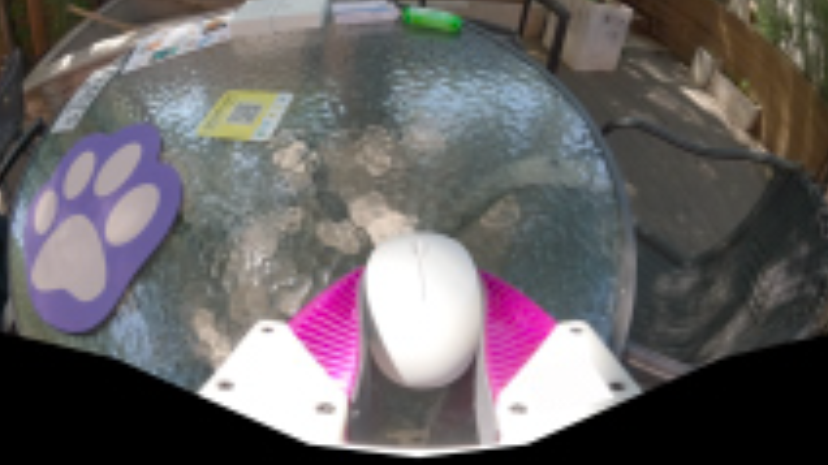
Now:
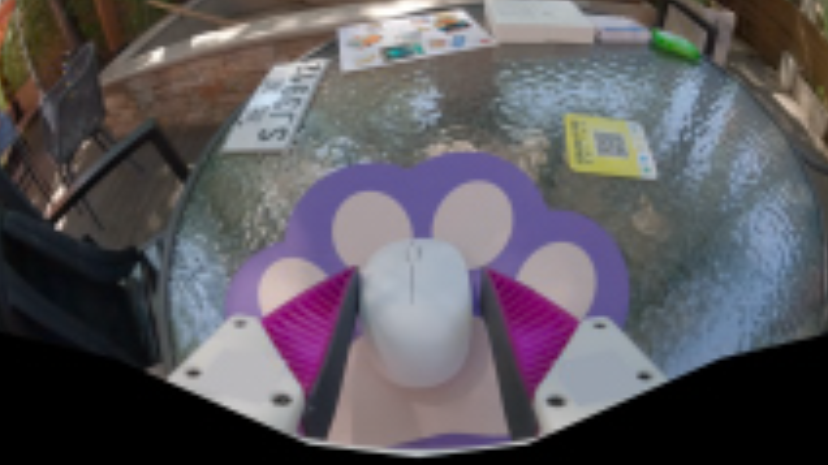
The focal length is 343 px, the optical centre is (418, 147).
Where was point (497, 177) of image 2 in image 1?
[144, 140]
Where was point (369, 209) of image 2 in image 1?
[81, 165]
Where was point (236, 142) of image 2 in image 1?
[56, 127]
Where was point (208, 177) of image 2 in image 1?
[40, 149]
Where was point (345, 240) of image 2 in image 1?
[68, 180]
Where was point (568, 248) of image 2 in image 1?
[151, 189]
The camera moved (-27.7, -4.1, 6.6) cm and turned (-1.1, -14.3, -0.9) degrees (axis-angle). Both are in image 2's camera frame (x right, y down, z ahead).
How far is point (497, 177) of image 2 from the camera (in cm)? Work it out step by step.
In image 1: (144, 140)
Lens distortion: too large to triangulate
Depth ≈ 27.0 cm
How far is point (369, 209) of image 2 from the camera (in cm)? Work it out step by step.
In image 1: (81, 165)
Lens distortion: too large to triangulate
Depth ≈ 25.8 cm
